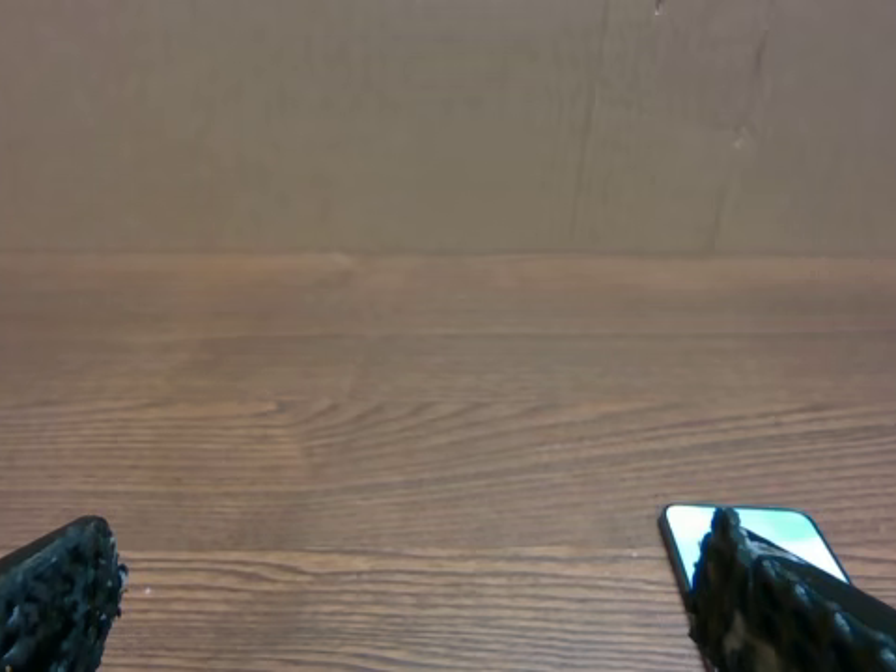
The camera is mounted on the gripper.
the phone L/R of the gripper: Right
the phone forward separation from the jaw tips along the tool axis: 6.2 inches
